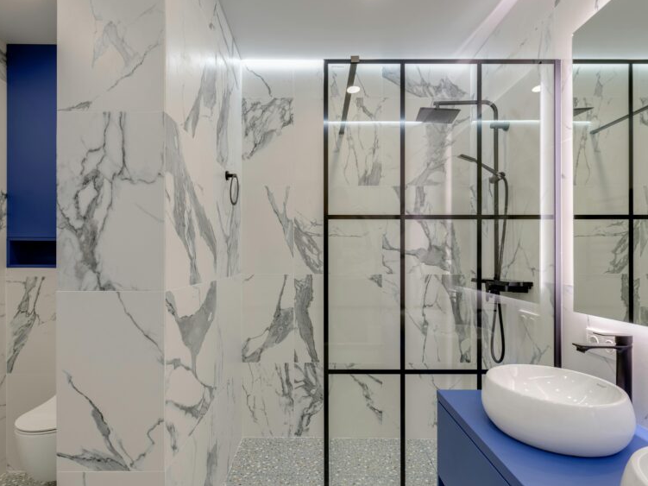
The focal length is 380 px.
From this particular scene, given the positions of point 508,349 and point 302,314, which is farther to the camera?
point 302,314

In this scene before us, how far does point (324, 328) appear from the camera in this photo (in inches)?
67.6

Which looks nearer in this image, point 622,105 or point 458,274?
point 622,105

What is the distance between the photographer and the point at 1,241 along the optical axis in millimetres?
2198

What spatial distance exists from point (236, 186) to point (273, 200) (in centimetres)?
29

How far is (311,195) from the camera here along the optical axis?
2.54 meters

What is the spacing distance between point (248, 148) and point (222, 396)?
1565 millimetres

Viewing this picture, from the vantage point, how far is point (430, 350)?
1.72 meters

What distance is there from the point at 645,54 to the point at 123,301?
71.3 inches

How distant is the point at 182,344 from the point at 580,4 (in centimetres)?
198

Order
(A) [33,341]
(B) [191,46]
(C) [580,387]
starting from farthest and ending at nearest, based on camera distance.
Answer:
(A) [33,341]
(B) [191,46]
(C) [580,387]

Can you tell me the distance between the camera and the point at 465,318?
1739 mm

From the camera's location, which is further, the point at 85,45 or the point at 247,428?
the point at 247,428

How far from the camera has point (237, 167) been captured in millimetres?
2456

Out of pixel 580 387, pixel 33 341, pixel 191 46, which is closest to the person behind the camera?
pixel 580 387

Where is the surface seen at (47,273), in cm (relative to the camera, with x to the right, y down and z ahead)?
(-168, 19, 223)

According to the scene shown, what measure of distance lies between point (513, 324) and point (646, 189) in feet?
2.45

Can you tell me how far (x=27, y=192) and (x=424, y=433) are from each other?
2.61m

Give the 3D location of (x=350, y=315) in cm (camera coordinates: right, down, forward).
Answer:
(12, 34, 173)

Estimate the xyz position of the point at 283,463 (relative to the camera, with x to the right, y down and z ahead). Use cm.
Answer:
(-24, 129, 213)

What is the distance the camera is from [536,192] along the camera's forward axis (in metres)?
1.68

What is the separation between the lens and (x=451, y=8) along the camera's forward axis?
6.82 ft

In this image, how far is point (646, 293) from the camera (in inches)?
46.3
